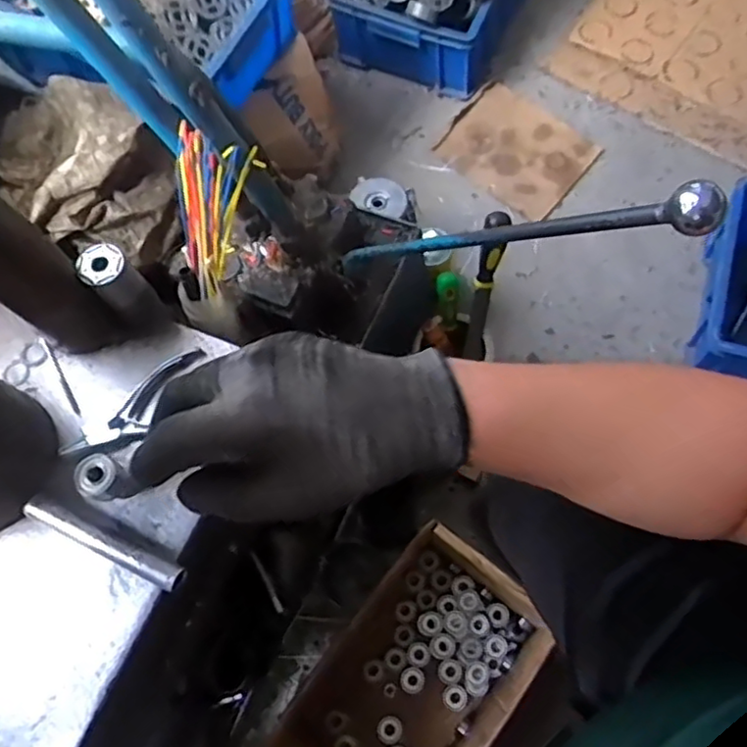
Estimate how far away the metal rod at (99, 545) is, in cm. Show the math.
Edges: (31, 501), (178, 581)
Actual size ≈ 13.1 cm
Size in pixels = √((178 − 31)² + (581 − 501)²) = 167 px
Focal length ≈ 650 px
Distance from the camera = focal length × actual size ÷ size in pixels = 650 × 13.1 ÷ 167 = 51.0 cm
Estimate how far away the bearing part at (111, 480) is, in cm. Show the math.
Edges: (76, 488), (141, 488)
Actual size ≈ 4.9 cm
Size in pixels = 141 − 76 = 65 px
Distance from the camera = focal length × actual size ÷ size in pixels = 650 × 4.9 ÷ 65 = 49.0 cm
